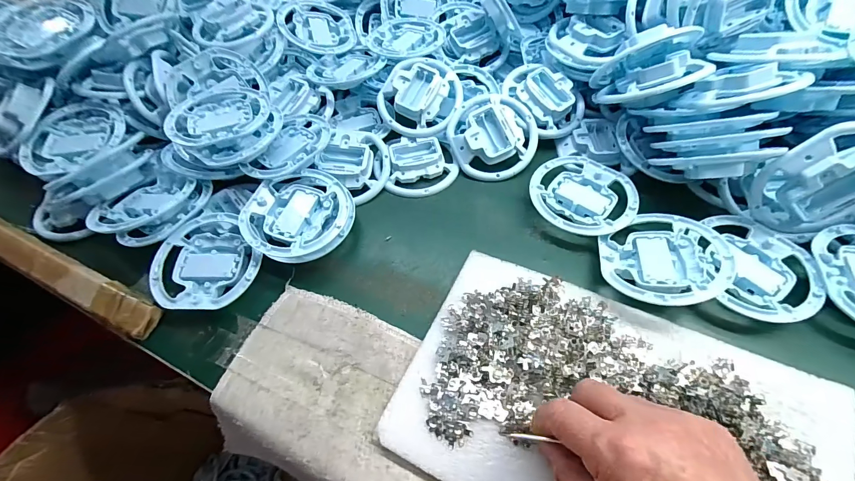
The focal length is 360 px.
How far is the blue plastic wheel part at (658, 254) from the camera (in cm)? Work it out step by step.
Opposite edges: (598, 258), (734, 258)
Actual size ≈ 12.3 cm
Size in the image = 734 - 598 = 136 px
Distance = focal length × actual size / size in the image = 360 × 12.3 / 136 = 32.6 cm
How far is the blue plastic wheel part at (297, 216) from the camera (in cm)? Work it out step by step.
Opposite edges: (238, 216), (355, 216)
Actual size ≈ 11.9 cm
Size in the image = 355 - 238 = 117 px
Distance = focal length × actual size / size in the image = 360 × 11.9 / 117 = 36.6 cm
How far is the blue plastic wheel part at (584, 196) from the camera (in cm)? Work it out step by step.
Opposite edges: (529, 196), (638, 196)
Actual size ≈ 11.4 cm
Size in the image = 638 - 529 = 109 px
Distance = focal length × actual size / size in the image = 360 × 11.4 / 109 = 37.7 cm
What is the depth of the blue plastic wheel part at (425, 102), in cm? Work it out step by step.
Opposite edges: (376, 97), (463, 97)
Actual size ≈ 10.5 cm
Size in the image = 463 - 376 = 87 px
Distance = focal length × actual size / size in the image = 360 × 10.5 / 87 = 43.4 cm
